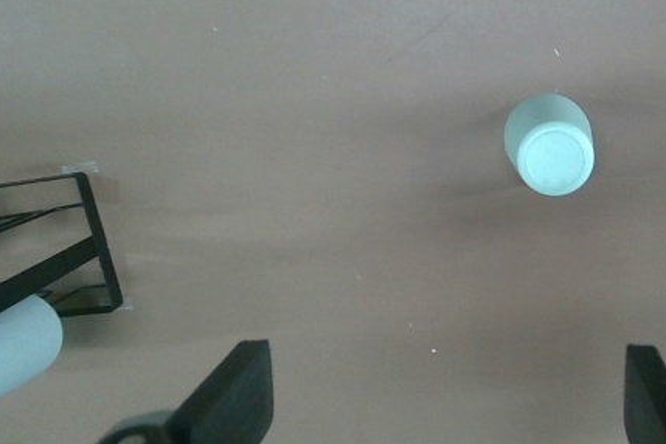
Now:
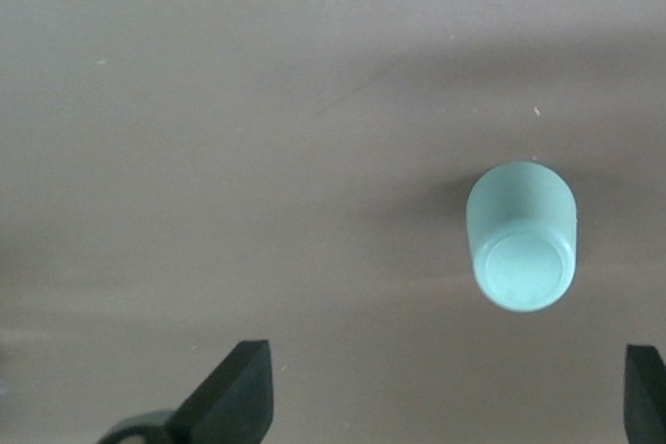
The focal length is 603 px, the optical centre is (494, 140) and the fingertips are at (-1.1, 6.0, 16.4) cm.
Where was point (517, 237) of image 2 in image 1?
[548, 135]
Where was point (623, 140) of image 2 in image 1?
[625, 73]
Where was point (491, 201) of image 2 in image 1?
[526, 117]
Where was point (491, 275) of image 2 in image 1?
[530, 167]
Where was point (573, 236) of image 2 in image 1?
[591, 142]
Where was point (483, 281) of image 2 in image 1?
[524, 172]
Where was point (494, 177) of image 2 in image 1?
[526, 104]
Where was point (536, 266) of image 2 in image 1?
[564, 157]
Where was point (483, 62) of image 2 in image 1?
[514, 15]
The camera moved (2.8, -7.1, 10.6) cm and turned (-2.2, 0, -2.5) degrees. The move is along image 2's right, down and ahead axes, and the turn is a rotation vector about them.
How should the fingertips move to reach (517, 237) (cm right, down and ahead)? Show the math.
Match in image 1: (548, 135)
Lens distortion: small
Corrected for the turn = (548, 135) rotated by (2.2, 0, 2.5) degrees = (549, 114)
Shift in y = 114 - 237 = -123 px
Pixels from centre = 114 - 140 = -26 px
Depth = (focal length * move down - pixels from centre * move ahead) / shift = (603 * (-7.1) - (-26) * 10.6) / (-123) = (-4281.3 - (-275.6)) / (-123) = -4005.7 / (-123) = 32.6 cm
Right of the camera = (x - centre x) * depth / focal length = (517 - 494) * 32.6 / 603 = 1.2 cm
Down from the camera = (y - centre y) * depth / focal length = (237 - 140) * 32.6 / 603 = 5.2 cm
Offset = (right, down, depth) - fingertips = (1.2, 5.2, 32.6) - (-1.1, 6.0, 16.4) = (2.3, -0.8, 16.2) cm
Is that point where the fingertips would close? no
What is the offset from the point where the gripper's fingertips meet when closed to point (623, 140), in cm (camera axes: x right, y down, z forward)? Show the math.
Match in image 1: (625, 73)
Lens distortion: small
Corrected for the turn = (625, 73) rotated by (2.2, 0, 2.5) degrees = (629, 55)
Shift in y = 55 - 140 = -85 px
Pixels from centre = 55 - 140 = -85 px
Depth = (focal length * move down - pixels from centre * move ahead) / shift = (603 * (-7.1) - (-85) * 10.6) / (-85) = (-4281.3 - (-901)) / (-85) = -3380.3 / (-85) = 39.8 cm
Right of the camera = (x - centre x) * depth / focal length = (623 - 494) * 39.8 / 603 = 8.5 cm
Down from the camera = (y - centre y) * depth / focal length = (140 - 140) * 39.8 / 603 = 0.0 cm
Offset = (right, down, depth) - fingertips = (8.5, 0.0, 39.8) - (-1.1, 6.0, 16.4) = (9.6, -6.0, 23.4) cm
Is that point where the fingertips would close? no
